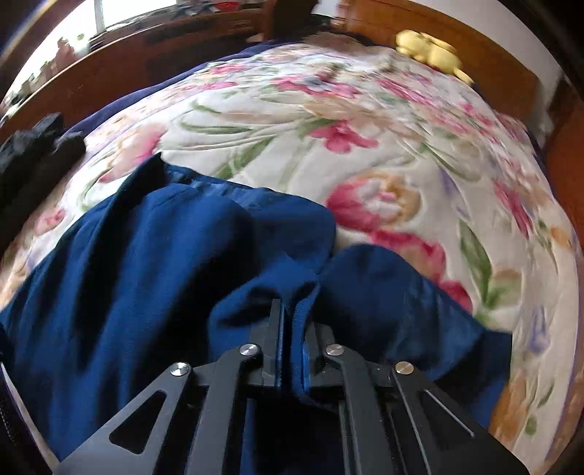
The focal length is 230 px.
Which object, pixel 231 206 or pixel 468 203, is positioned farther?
pixel 468 203

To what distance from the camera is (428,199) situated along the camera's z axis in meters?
0.248

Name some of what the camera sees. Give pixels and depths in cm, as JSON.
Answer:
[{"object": "blue garment", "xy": [164, 273], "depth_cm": 13.5}]

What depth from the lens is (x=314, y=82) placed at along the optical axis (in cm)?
44.5

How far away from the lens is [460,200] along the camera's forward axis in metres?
0.256

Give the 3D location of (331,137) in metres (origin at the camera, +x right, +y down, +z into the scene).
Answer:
(0.056, -0.165, 0.305)

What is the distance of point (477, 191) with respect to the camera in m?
0.274

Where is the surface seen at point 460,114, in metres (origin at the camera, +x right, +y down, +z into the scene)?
(0.589, -0.474, 0.521)

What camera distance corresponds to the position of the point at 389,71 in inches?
25.56

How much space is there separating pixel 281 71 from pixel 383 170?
1.676ft

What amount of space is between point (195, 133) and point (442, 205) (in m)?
0.378

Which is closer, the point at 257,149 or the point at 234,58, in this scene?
the point at 257,149

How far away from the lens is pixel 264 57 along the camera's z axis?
602 mm

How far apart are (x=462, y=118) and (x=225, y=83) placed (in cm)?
73.4

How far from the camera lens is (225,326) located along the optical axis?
12.3 centimetres

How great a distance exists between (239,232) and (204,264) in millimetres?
34

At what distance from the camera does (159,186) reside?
8.55 inches
